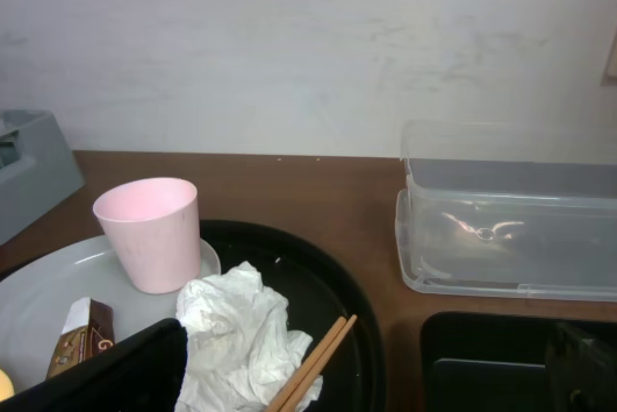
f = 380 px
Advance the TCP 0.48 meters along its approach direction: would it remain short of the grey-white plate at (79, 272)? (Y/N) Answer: N.
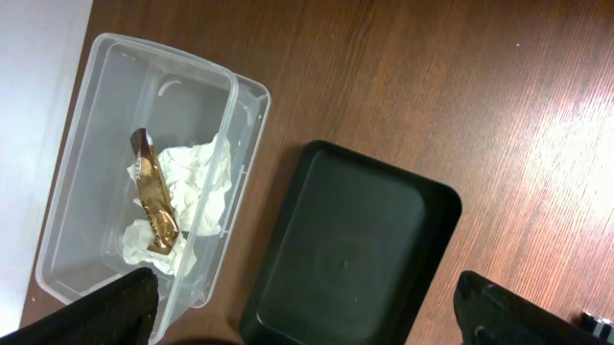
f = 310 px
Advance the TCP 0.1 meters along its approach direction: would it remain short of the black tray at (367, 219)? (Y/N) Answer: Y.
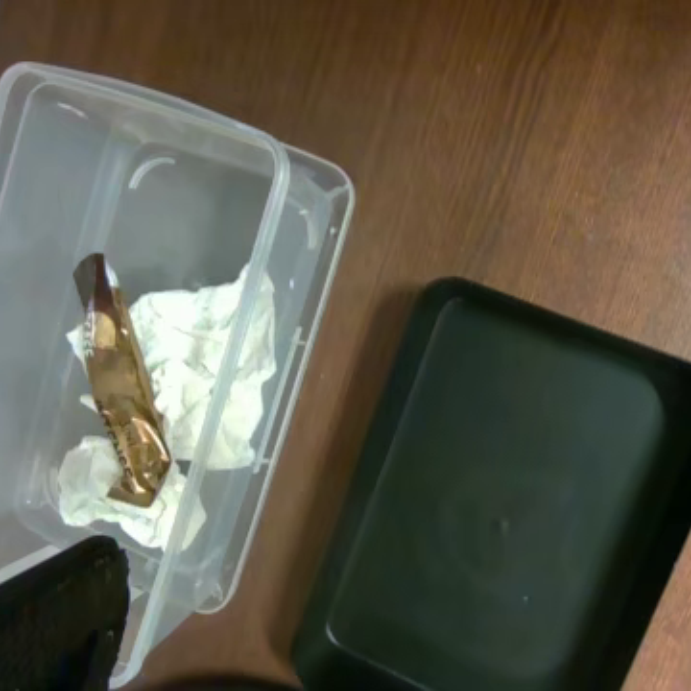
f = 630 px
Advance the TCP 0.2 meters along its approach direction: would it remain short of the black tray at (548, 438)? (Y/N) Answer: Y.
